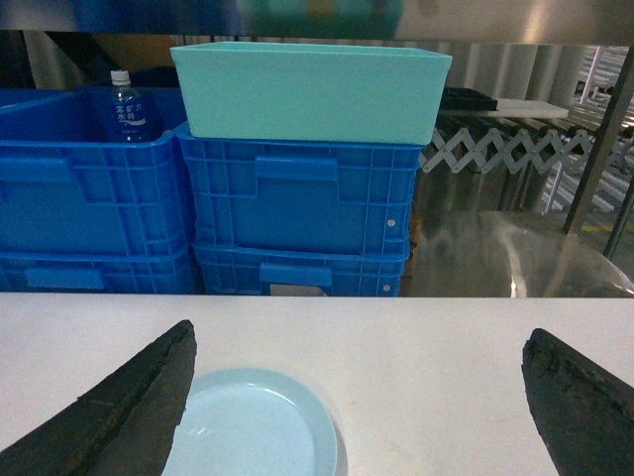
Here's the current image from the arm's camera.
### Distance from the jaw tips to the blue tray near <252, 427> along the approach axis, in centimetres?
15.5 cm

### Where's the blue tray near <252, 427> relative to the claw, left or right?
Left

